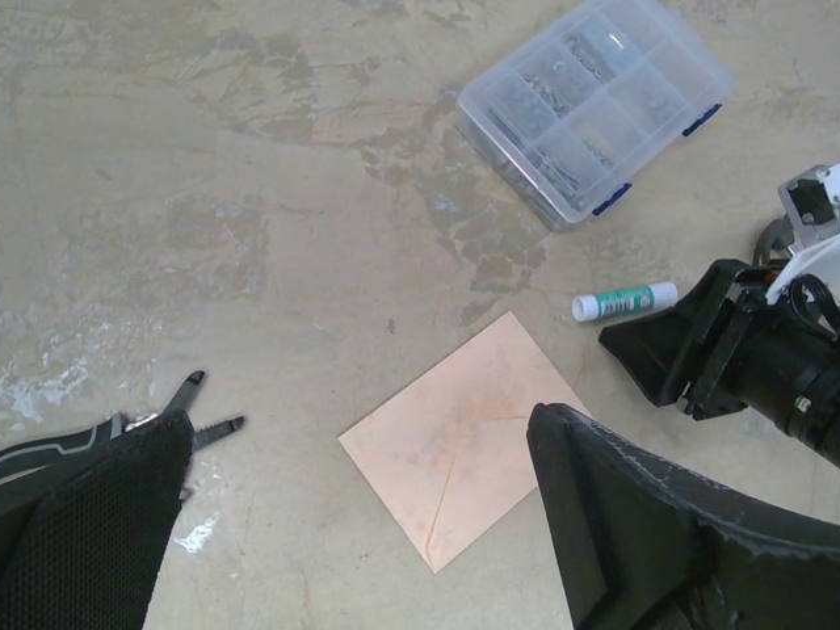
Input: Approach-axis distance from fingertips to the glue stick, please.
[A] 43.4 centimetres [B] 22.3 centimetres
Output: B
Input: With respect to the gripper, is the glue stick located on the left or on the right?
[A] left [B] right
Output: B
